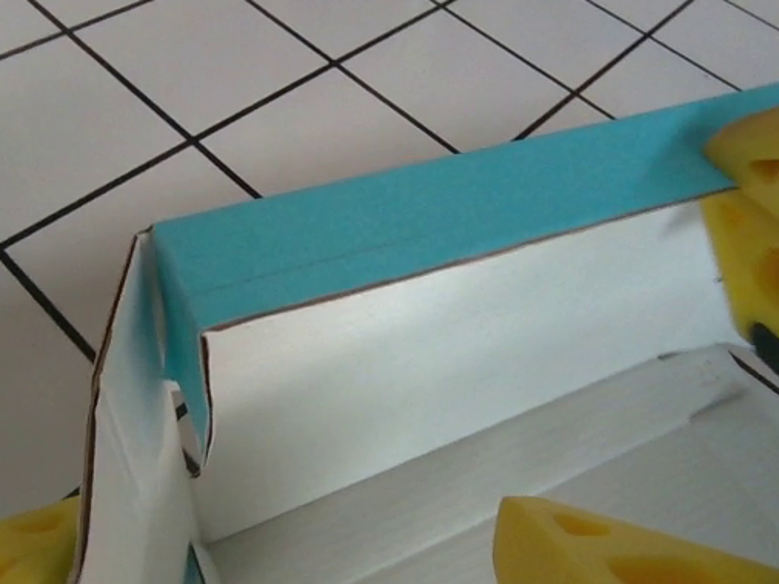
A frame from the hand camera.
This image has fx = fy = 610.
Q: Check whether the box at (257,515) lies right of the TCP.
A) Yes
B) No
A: B) No
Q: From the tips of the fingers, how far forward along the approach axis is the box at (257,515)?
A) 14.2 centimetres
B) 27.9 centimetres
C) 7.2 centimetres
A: C) 7.2 centimetres
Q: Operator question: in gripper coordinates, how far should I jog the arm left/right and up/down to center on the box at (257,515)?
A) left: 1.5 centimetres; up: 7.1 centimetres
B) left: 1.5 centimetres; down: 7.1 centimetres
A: B) left: 1.5 centimetres; down: 7.1 centimetres
